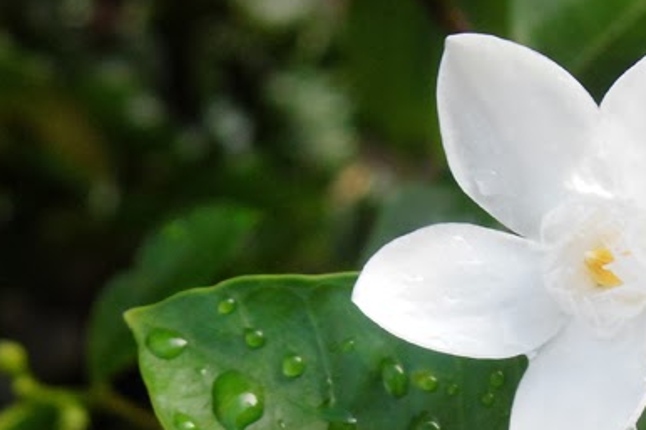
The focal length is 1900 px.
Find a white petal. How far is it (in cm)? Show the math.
Location: (461, 291)
Endpoints: (360, 276), (561, 310)
Apparent size = √((561 − 360)² + (310 − 276)²) = 204 px
Physical size ≈ 1.6 cm
Distance = focal length × physical size ÷ apparent size = 1900 × 1.6 ÷ 204 = 14.9 cm
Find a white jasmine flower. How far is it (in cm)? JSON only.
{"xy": [568, 238], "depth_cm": 15.2}
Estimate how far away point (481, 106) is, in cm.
15.1
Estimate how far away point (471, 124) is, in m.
0.151
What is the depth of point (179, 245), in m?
0.197
